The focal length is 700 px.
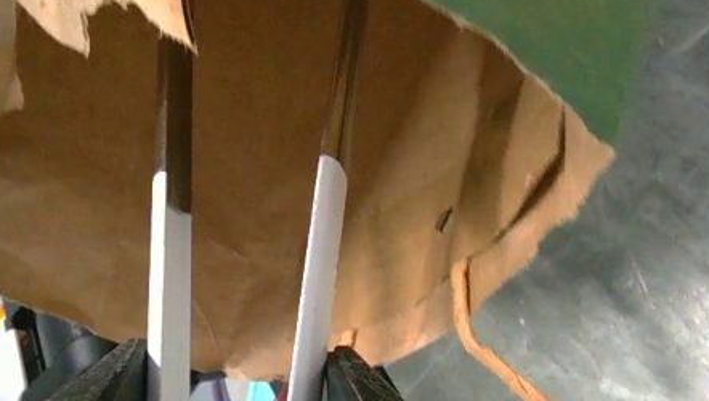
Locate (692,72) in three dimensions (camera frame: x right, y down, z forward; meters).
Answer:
(0.099, -0.037, 0.223)

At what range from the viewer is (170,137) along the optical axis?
5.31 inches

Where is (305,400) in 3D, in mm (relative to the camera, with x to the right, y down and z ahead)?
(-9, 38, 129)

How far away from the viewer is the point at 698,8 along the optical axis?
0.221 metres

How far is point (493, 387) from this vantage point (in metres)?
0.285

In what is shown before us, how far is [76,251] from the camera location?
0.200 meters

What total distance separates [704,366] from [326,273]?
0.470 feet

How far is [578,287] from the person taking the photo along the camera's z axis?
0.254m

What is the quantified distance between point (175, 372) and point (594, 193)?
17.3 centimetres

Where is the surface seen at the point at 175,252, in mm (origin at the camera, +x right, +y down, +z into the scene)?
(-34, 10, 130)

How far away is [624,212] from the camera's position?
24.0 cm

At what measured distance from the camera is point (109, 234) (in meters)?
0.202

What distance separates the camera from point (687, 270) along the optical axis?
0.734ft

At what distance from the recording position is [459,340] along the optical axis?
29.9 cm
